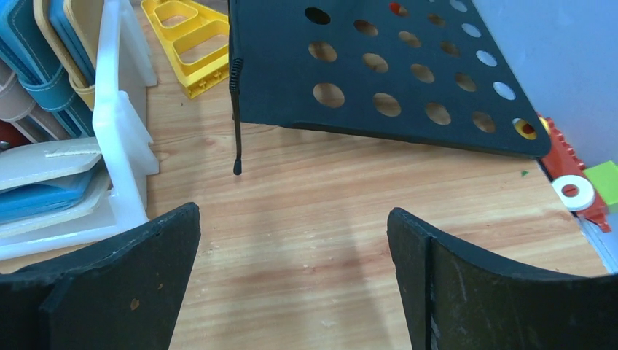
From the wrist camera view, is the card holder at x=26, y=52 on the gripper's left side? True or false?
True.

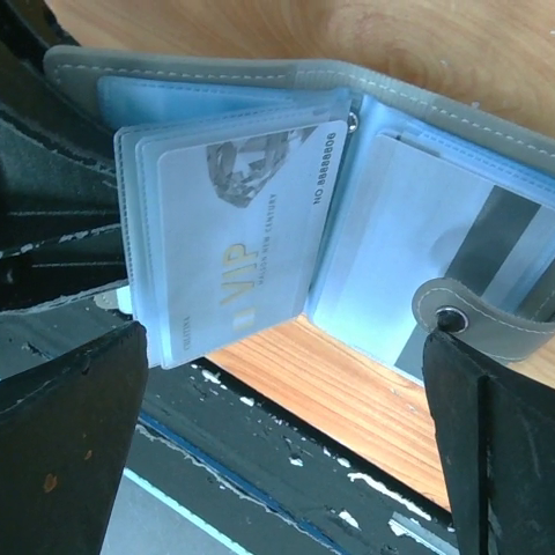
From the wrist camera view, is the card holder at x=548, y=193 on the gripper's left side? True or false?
False.

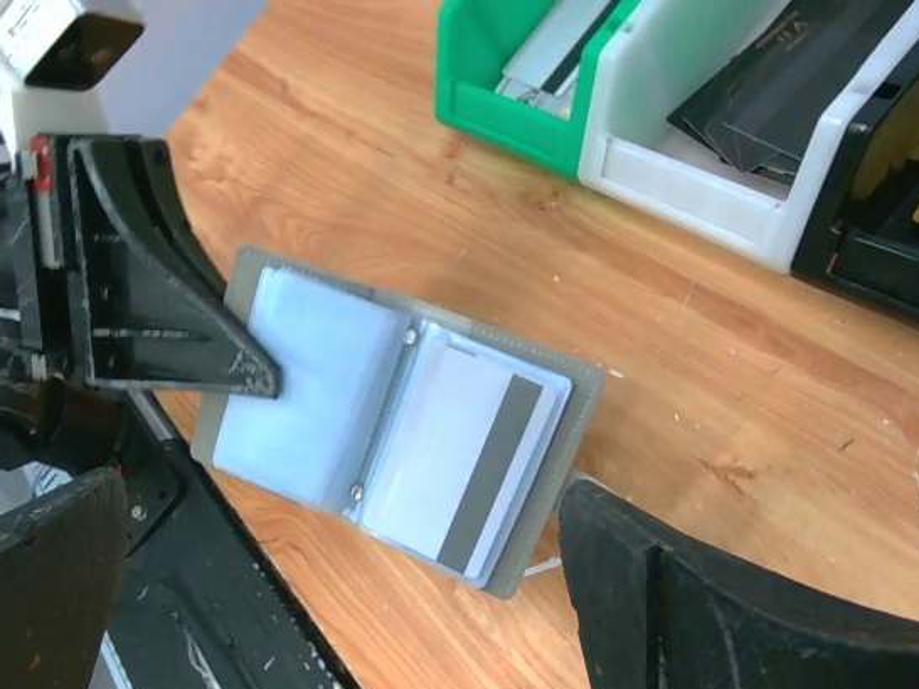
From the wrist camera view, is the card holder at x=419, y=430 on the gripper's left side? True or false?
False.

